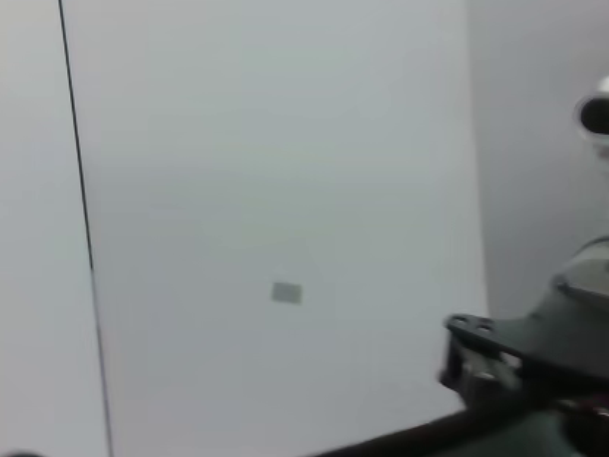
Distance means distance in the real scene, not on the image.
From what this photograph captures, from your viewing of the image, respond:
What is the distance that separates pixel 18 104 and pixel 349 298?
359 millimetres

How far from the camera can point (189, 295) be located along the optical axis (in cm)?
87.3

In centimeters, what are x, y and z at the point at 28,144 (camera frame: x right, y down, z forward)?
(-24.2, -7.4, 76.6)

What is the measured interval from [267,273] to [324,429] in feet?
0.540

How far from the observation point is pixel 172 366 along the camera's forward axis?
87.9 cm

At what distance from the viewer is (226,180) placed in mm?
864

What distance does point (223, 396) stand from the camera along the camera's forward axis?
34.75 inches

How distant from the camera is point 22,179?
2.471ft

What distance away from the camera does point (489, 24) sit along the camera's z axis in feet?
3.123

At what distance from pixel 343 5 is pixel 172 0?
16.4 cm

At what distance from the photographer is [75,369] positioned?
828mm

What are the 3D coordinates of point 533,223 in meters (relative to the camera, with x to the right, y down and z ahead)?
(0.242, -0.006, 0.977)

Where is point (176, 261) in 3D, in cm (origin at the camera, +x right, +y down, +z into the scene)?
(-12.6, 3.3, 87.0)

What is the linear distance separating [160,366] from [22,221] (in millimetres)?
217

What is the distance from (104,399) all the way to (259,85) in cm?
34.6

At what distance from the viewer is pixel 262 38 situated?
852mm

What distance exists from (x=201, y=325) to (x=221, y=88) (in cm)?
23.4

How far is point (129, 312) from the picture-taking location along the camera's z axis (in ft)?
2.865
